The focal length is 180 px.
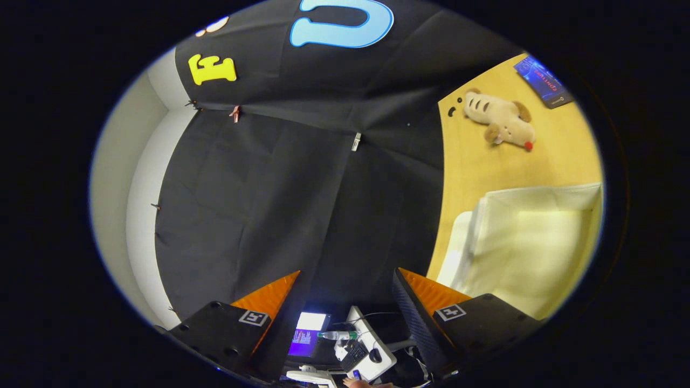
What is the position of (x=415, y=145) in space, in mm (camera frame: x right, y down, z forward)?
(370, -361, 916)

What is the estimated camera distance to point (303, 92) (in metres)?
0.695

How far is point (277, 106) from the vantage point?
2.653ft

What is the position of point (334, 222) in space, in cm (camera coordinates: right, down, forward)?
(-7.5, 11.6, 83.3)

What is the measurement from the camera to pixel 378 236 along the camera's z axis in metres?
0.876

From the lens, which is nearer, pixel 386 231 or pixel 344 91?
pixel 344 91

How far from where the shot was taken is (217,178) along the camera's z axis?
0.709m

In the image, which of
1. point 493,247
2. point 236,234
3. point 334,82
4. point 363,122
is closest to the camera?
point 493,247

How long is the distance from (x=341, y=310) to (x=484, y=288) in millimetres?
847

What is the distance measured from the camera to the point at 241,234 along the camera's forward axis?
2.332 ft

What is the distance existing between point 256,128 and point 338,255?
88.7 centimetres

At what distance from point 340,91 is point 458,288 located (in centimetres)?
90.4

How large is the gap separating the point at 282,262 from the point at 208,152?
78.5cm

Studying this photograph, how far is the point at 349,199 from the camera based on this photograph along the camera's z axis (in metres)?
0.865

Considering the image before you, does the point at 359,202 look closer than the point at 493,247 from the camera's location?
No

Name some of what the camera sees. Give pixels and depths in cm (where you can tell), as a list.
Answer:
- wooden table (474, 173): 39.5 cm
- lit screen (308, 334)
- cream-white storage box (531, 242)
- beige plush toy (501, 122)

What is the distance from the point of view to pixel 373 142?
0.925 metres

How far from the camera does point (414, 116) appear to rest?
0.768m
